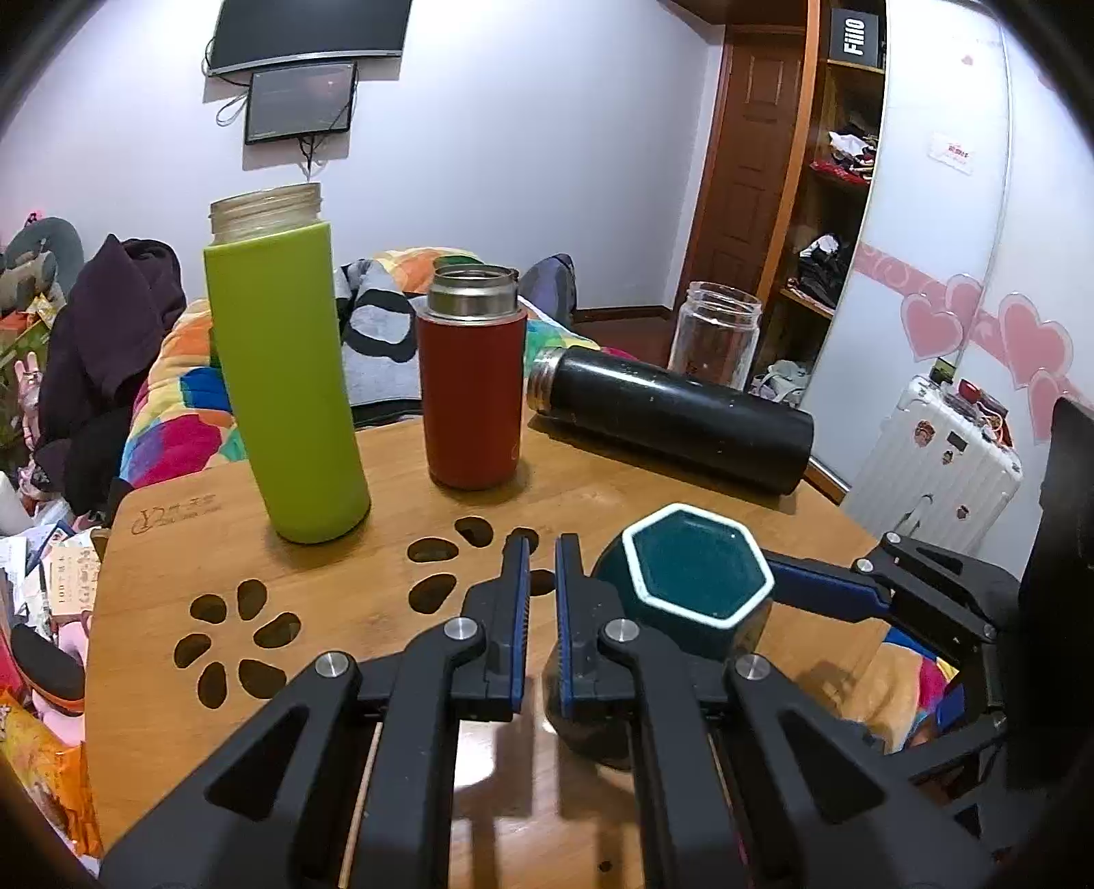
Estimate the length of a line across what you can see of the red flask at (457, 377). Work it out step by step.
Actual span ≈ 5.6 cm
Edges: (419, 379), (523, 374)
Apparent span = √((523 - 419)² + (379 - 374)²) = 104 px
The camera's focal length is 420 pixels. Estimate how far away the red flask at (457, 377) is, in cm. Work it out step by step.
Distance from the camera = focal length × actual span / apparent span = 420 × 5.6 / 104 = 22.6 cm
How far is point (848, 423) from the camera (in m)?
1.164
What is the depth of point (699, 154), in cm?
191.2
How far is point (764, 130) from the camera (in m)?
1.541
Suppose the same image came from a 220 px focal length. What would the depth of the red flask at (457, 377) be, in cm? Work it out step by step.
Distance from the camera = focal length × actual span / apparent span = 220 × 5.6 / 104 = 11.8 cm
